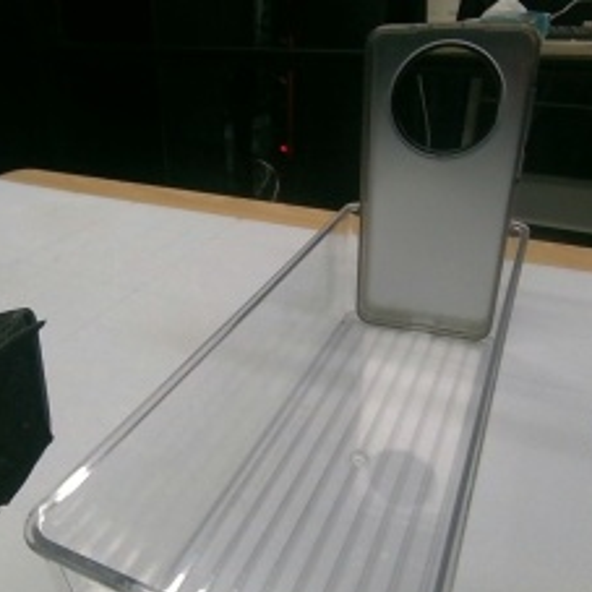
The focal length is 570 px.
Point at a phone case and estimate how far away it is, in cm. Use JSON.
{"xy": [447, 178], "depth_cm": 29.5}
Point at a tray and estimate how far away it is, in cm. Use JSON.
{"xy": [311, 442], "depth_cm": 26.2}
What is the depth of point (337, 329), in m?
0.345
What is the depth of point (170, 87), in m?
1.527
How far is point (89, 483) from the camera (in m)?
0.160
